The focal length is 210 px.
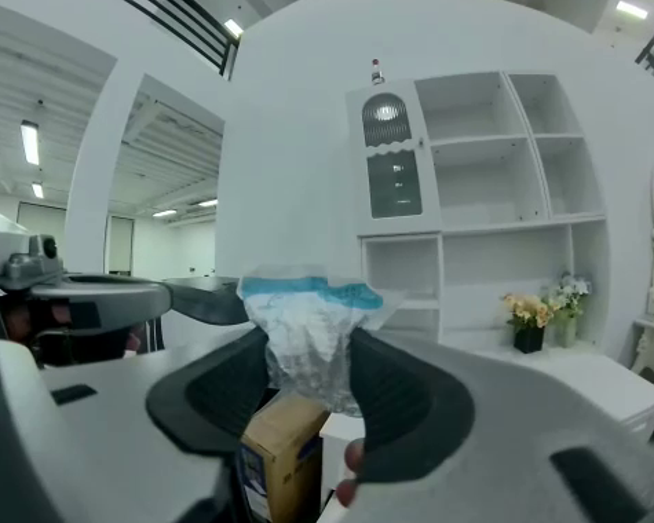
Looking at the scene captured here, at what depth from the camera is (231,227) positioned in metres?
1.425

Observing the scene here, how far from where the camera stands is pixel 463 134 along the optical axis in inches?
31.56

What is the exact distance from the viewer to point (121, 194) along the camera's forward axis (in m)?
3.358

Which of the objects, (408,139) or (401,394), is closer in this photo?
(401,394)

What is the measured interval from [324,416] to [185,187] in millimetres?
4585

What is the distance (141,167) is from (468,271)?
4.220 meters

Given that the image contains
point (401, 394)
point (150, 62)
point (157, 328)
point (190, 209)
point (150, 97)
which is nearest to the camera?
point (401, 394)

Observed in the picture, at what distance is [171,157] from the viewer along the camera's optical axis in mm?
2271

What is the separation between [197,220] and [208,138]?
357.3 centimetres

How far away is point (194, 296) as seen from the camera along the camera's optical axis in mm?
681

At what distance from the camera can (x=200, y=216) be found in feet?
15.626

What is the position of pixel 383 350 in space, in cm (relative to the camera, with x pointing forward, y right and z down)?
(9.2, 2.5, 4.0)

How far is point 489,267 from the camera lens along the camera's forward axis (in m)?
0.830

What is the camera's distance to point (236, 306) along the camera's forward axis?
0.725 m

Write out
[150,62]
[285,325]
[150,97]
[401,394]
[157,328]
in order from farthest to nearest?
[150,97]
[150,62]
[157,328]
[285,325]
[401,394]

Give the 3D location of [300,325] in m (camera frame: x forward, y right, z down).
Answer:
(0.108, -0.013, 0.034)

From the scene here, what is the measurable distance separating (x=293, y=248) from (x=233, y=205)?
642 mm

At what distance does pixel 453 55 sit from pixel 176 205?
19.335ft

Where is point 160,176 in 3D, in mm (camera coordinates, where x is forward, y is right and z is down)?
(2856, -3004, -1444)

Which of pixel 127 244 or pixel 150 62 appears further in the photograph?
pixel 127 244

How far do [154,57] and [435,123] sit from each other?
1926 millimetres

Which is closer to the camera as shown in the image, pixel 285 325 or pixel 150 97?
pixel 285 325

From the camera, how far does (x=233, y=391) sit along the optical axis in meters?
0.080
